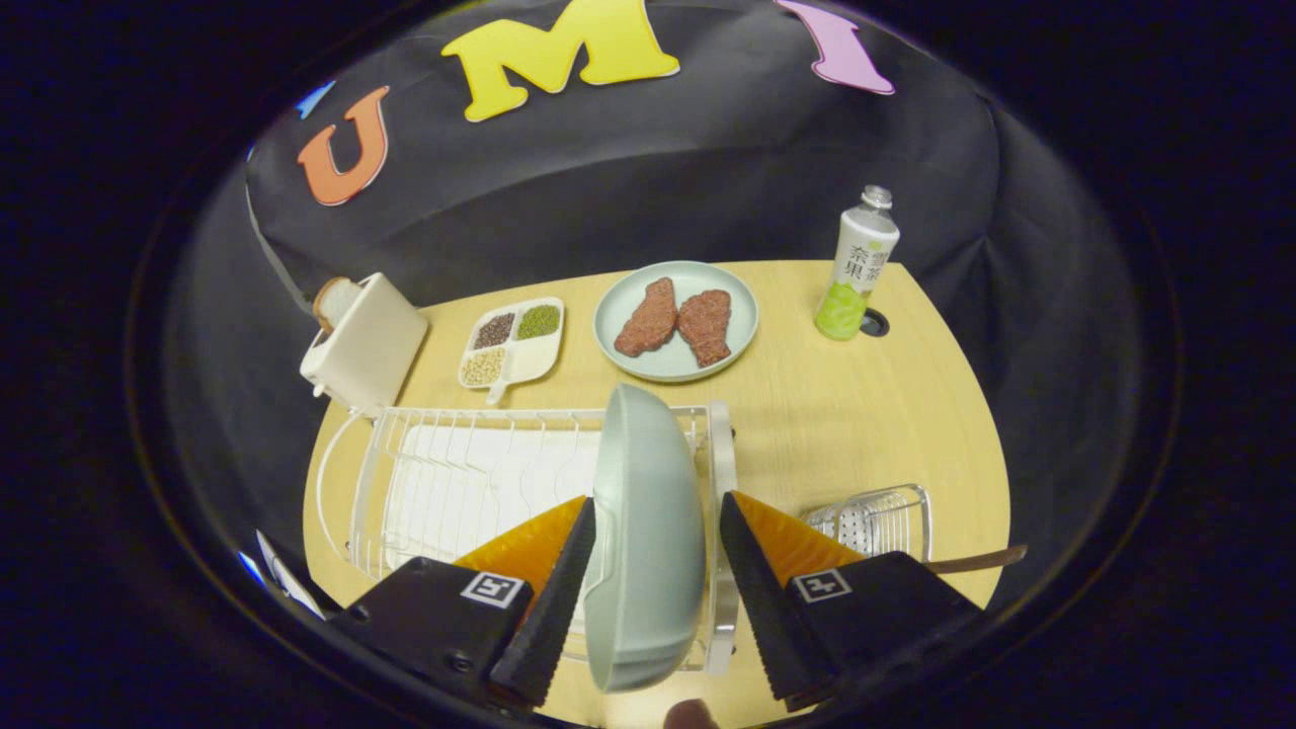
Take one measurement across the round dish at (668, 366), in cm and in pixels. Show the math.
Physical span ≈ 22.3 cm
Edge pixels: (593, 321), (757, 321)
Span in pixels = 757 - 593 = 164 px
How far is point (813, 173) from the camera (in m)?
0.43
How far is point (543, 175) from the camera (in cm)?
42.7
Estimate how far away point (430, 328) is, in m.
0.54
